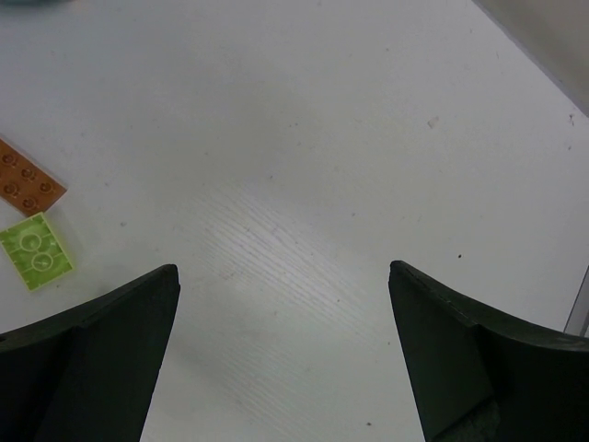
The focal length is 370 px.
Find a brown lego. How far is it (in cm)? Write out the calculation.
Position in the image: (28, 188)
Edge pixels: (6, 200), (33, 164)
Size in the image = sqrt((33 - 6)^2 + (200 - 164)^2) = 45 px
Physical size ≈ 3.2 cm
Distance = focal length * physical size / size in the image = 370 * 3.2 / 45 = 26.3 cm
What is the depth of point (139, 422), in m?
0.111
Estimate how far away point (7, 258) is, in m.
0.263
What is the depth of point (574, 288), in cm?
42.6
